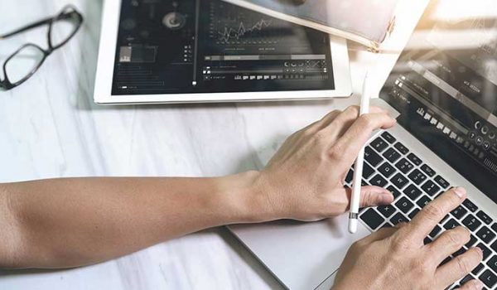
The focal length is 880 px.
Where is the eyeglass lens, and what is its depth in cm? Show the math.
Location: (23, 63)
Edges: (8, 78), (39, 49)
Size in pixels = sqrt((39 - 8)**2 + (78 - 49)**2) = 42 px
Real size ~ 5.0 cm
Depth = focal length * real size / size in pixels = 880 * 5.0 / 42 = 104.8 cm
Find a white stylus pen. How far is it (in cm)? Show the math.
Location: (359, 166)
Edges: (352, 232), (367, 73)
Size in pixels = sqrt((367 - 352)**2 + (232 - 73)**2) = 160 px
Real size ~ 16.4 cm
Depth = focal length * real size / size in pixels = 880 * 16.4 / 160 = 90.2 cm
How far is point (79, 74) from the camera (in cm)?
103.6
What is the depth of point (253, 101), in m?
1.013
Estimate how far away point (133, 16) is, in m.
1.049
